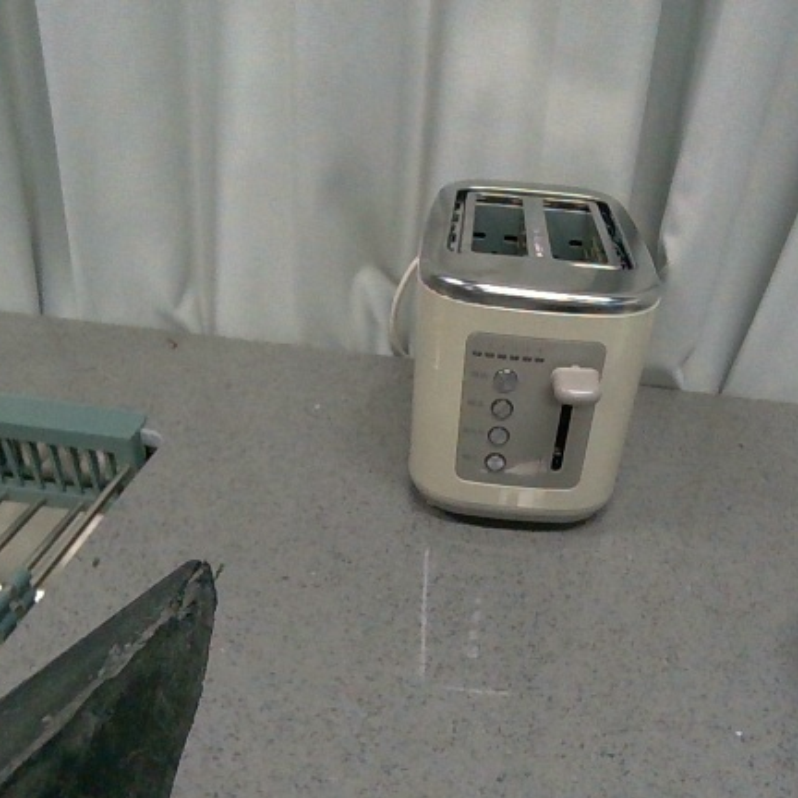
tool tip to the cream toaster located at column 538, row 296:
344 millimetres
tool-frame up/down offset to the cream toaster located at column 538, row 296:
67 millimetres down
